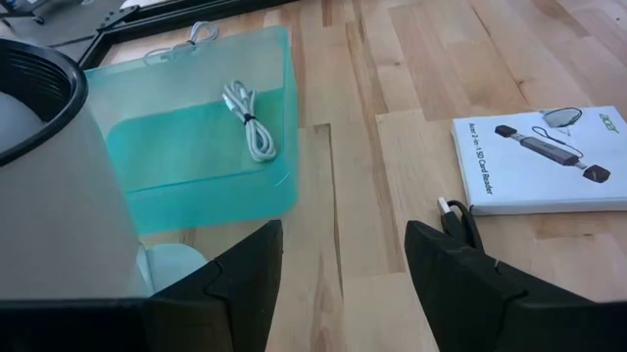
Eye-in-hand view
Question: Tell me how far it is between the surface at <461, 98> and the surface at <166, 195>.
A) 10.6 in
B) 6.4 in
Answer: A

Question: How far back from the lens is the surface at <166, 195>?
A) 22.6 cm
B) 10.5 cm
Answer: A

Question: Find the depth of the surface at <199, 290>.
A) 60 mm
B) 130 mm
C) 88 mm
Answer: A

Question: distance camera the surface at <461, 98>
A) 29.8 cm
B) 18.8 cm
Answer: A

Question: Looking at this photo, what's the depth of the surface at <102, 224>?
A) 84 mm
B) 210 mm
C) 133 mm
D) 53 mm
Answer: C

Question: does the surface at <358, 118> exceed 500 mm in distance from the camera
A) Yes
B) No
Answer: B

